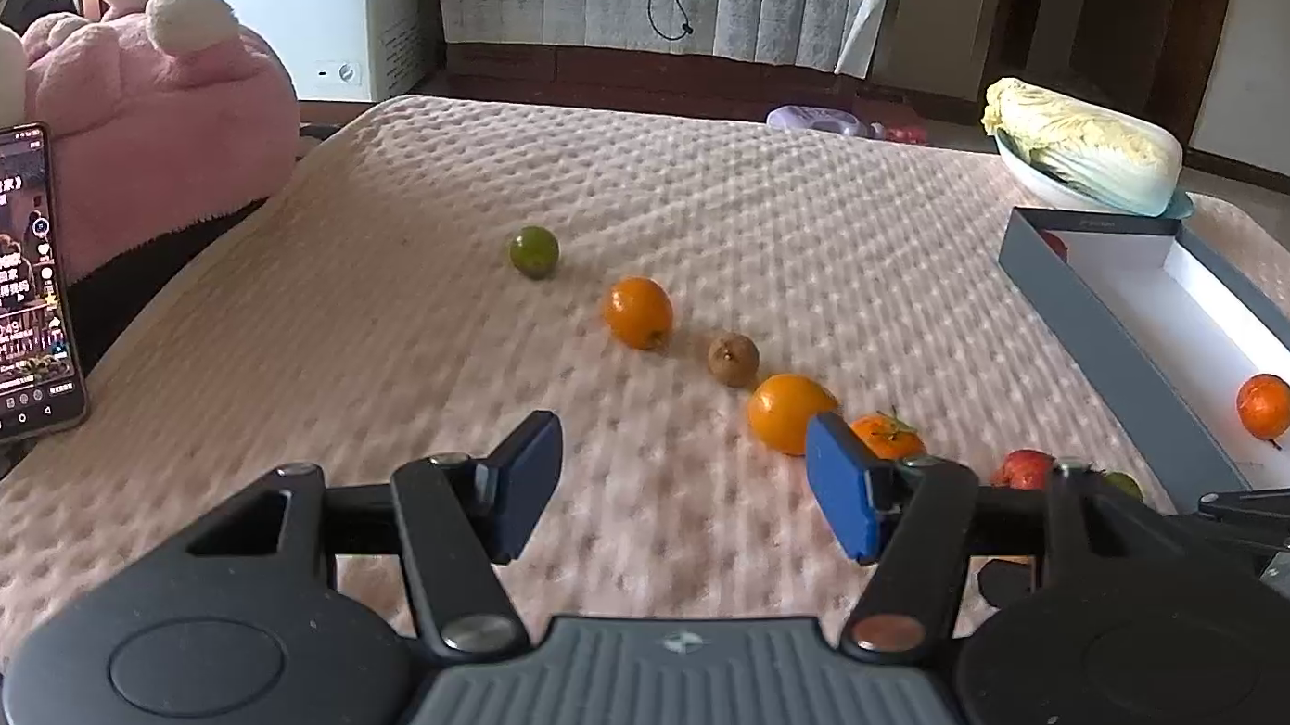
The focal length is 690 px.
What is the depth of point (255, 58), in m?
0.360
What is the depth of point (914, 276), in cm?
41.1
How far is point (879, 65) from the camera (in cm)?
214.7
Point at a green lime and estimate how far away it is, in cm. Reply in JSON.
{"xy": [535, 247], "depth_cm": 36.4}
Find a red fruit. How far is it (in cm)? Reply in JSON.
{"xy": [1024, 468], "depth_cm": 24.1}
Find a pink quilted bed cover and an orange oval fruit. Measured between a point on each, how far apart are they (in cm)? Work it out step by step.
Pink quilted bed cover: at (360, 330), depth ~ 31.1 cm
Orange oval fruit: at (782, 410), depth ~ 27.0 cm
Offset in the image plane ~ 19.9 cm
Depth offset = 31.1 - 27.0 = 4.1 cm
Distance = sqrt(offset in the image plane**2 + depth offset**2) = sqrt(19.9**2 + 4.1**2) = 20.3 cm
